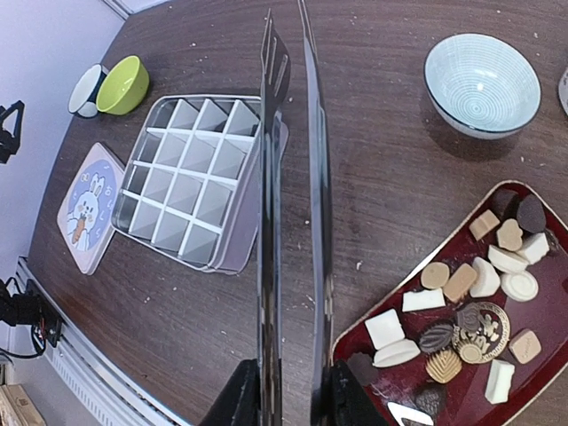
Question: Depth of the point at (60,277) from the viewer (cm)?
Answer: I'd estimate 44.7 centimetres.

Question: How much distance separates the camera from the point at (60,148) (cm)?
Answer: That's 56.5 centimetres.

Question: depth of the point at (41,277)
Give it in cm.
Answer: 48.2 centimetres.

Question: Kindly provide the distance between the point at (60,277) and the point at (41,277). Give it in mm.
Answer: My estimate is 105 millimetres.

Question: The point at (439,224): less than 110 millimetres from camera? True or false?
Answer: False.

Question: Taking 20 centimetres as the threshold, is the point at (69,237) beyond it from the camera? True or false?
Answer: True.

